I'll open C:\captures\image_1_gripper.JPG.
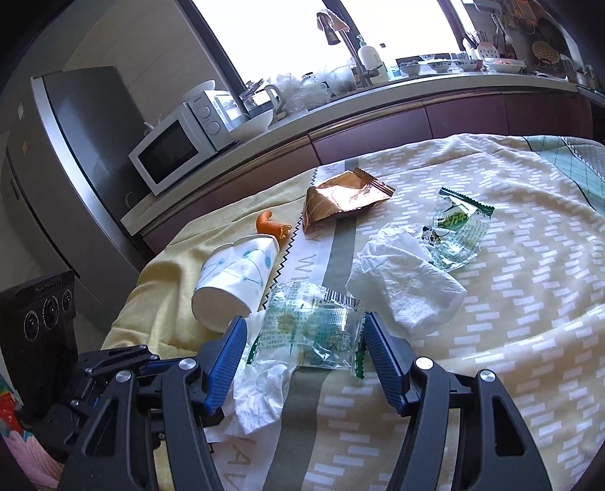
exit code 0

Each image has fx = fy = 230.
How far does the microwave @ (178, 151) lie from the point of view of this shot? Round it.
~0.74 m.

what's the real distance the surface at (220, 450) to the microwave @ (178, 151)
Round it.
~0.95 m.

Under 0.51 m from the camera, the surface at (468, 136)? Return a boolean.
True

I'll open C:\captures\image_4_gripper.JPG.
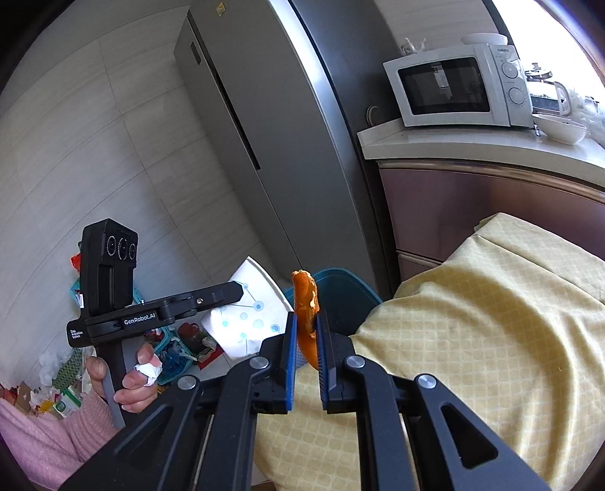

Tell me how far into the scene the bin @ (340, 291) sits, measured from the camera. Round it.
~0.43 m.

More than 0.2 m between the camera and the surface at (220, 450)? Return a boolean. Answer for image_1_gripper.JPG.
False

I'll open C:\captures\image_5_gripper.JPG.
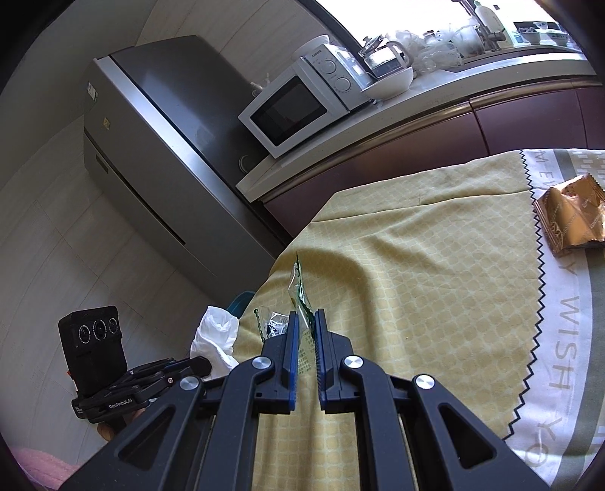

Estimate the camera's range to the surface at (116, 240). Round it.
~1.16 m.

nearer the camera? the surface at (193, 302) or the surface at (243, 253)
The surface at (243, 253).

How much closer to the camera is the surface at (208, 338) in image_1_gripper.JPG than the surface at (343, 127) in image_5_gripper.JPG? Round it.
0.34 m.

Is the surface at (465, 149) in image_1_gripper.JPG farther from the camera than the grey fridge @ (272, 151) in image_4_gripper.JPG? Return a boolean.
False

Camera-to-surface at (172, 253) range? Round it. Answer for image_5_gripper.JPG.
~1.25 m.

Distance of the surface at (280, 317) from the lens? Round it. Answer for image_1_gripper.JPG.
~0.12 m.

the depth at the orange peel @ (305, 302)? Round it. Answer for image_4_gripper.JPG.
~0.12 m.

